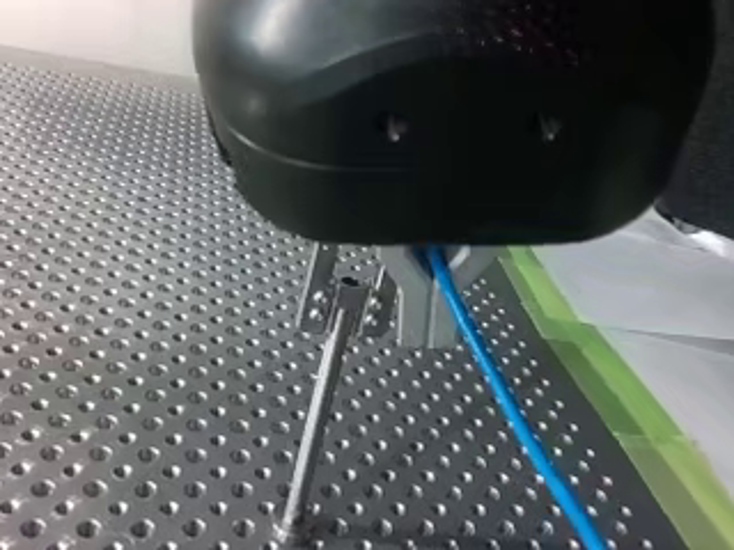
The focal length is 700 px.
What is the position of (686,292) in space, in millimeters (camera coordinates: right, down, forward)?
(291, 16, 632)

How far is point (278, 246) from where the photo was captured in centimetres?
50.8

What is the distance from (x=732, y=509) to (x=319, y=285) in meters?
0.279

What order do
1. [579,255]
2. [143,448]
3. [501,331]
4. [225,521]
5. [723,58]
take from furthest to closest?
1. [723,58]
2. [579,255]
3. [501,331]
4. [143,448]
5. [225,521]

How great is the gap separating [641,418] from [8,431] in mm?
344

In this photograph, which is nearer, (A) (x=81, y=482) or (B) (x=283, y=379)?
(A) (x=81, y=482)

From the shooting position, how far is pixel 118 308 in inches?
15.76

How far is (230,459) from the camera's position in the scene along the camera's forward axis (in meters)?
0.319

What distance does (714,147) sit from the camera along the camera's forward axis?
804 mm

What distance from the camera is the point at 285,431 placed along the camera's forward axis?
34.2 centimetres

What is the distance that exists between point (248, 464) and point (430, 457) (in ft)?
0.301

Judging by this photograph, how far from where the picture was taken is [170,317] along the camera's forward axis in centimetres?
40.4

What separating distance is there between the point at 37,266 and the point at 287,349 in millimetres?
159

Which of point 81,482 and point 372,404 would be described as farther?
point 372,404

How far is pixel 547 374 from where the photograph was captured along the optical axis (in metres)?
0.440

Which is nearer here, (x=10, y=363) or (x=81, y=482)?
(x=81, y=482)

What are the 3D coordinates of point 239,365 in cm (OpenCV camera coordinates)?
(-6.9, 4.9, 37.9)

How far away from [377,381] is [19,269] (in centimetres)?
21.9

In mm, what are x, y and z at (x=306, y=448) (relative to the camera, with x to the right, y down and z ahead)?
(-24, 68, 270)

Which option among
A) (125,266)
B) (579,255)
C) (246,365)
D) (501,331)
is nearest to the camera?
(246,365)

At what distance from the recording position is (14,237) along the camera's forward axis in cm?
44.0

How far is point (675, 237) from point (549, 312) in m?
0.374

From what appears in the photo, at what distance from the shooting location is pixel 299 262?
1.627ft
